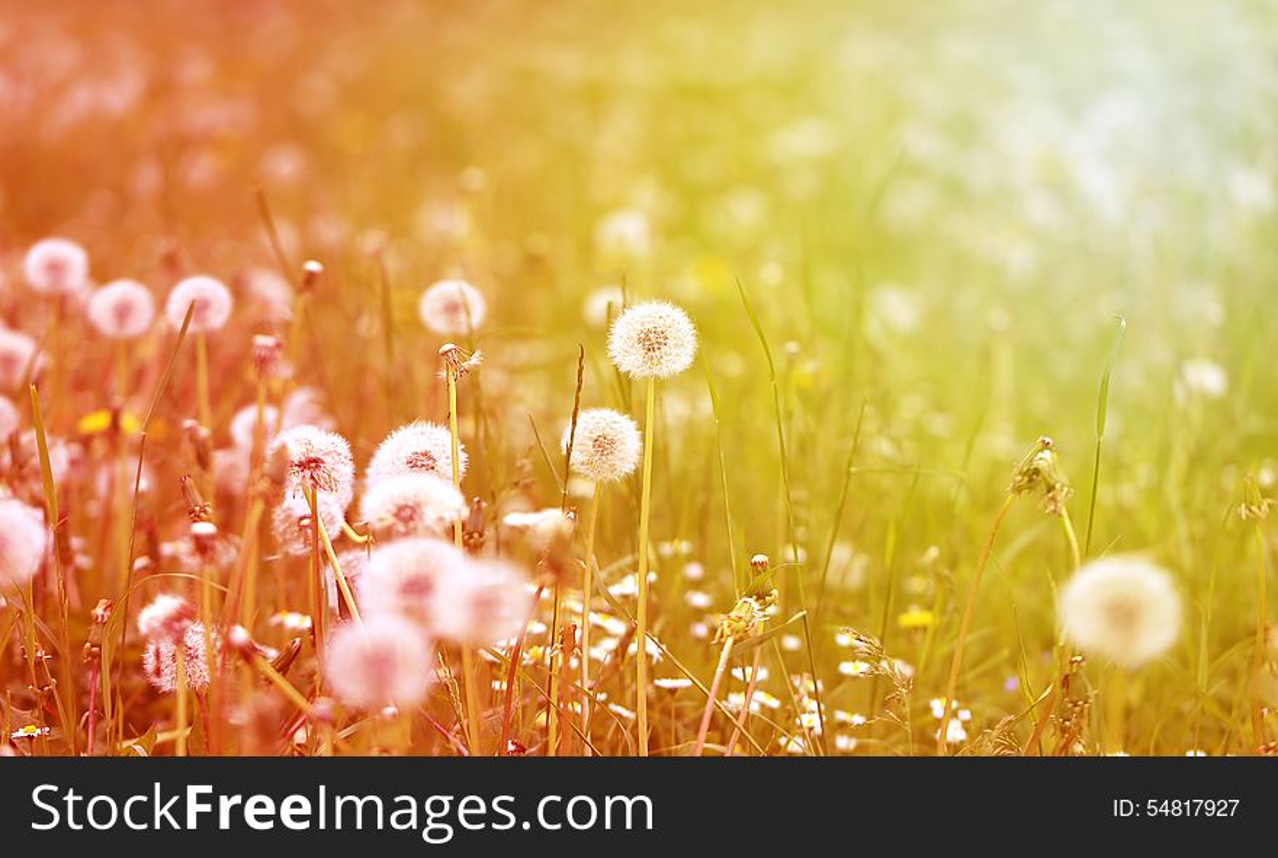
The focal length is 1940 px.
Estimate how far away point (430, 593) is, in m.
0.811
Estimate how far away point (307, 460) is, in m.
0.916
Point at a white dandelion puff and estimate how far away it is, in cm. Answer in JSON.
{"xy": [1121, 610], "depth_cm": 82.3}
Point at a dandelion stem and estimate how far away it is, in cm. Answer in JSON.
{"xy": [456, 542], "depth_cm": 89.5}
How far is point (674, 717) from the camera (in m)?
1.109
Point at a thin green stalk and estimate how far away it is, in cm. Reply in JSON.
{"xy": [644, 571], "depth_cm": 91.4}
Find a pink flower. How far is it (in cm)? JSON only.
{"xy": [379, 664], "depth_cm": 79.0}
